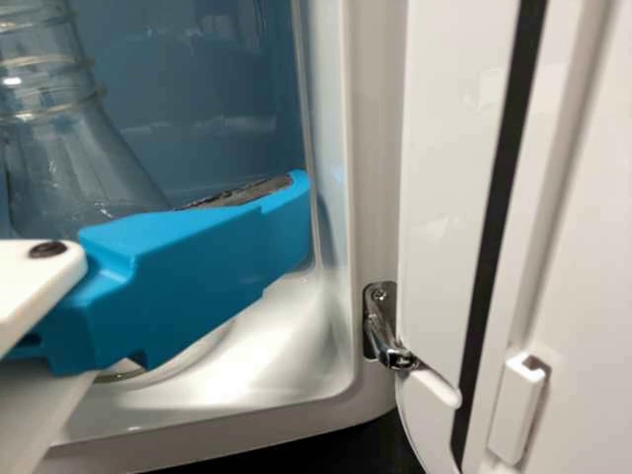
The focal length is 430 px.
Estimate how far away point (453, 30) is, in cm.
8.8
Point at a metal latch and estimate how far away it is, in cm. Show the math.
Pixel: (380, 295)
Endpoints: (369, 284), (397, 371)
Span in the image = √((397 − 369)² + (371 − 284)²) = 91 px
Physical span ≈ 2.9 cm
Depth = focal length × physical span ÷ span in the image = 430 × 2.9 ÷ 91 = 13.7 cm
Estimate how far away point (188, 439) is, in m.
0.17
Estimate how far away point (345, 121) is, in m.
0.12
